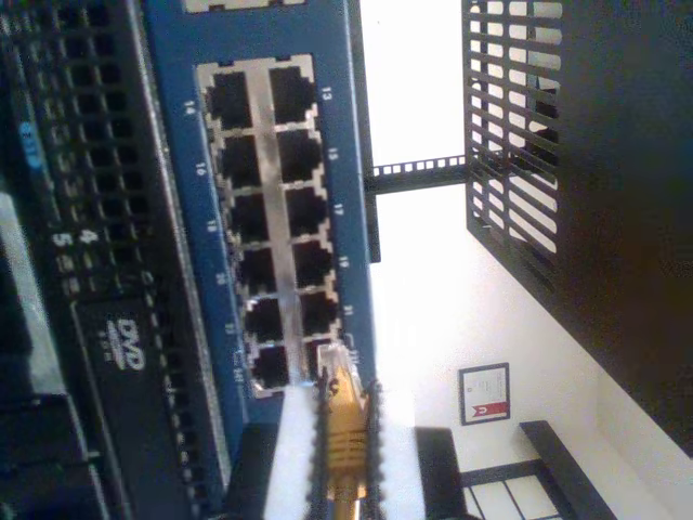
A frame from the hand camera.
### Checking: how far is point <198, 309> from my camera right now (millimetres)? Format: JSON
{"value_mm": 168}

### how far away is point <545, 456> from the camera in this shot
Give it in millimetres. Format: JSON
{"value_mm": 4717}

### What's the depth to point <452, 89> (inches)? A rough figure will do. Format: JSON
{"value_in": 109}

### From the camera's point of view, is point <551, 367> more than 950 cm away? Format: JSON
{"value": false}

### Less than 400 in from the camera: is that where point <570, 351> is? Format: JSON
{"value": true}

